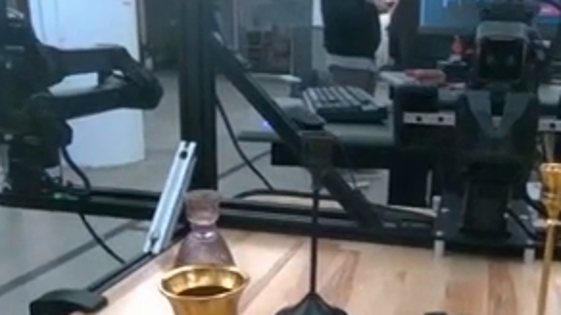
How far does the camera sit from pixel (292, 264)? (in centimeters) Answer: 69.1 centimeters.
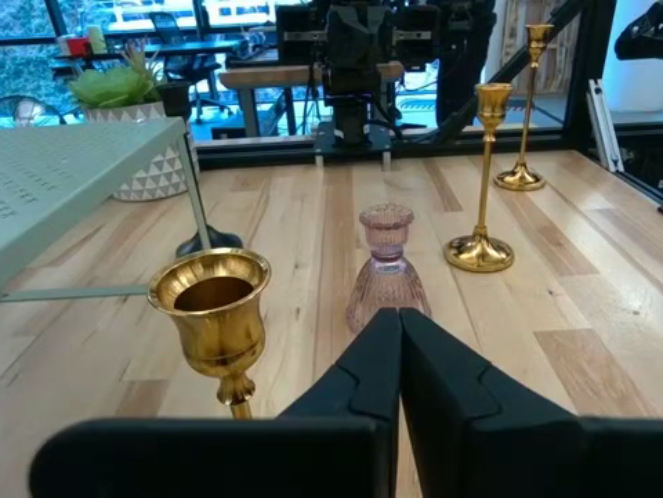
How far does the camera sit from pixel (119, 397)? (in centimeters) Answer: 31.2 centimeters.
